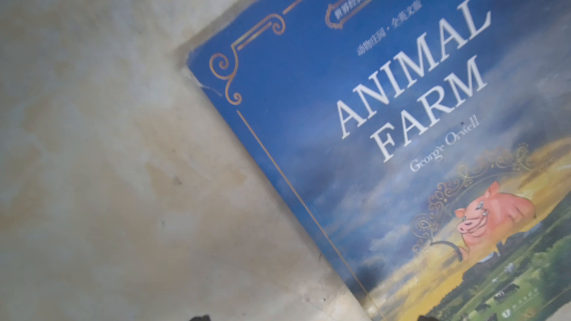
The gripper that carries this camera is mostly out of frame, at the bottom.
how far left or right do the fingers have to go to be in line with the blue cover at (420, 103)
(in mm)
53 to the right
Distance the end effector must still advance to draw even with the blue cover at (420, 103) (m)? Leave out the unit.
0.044
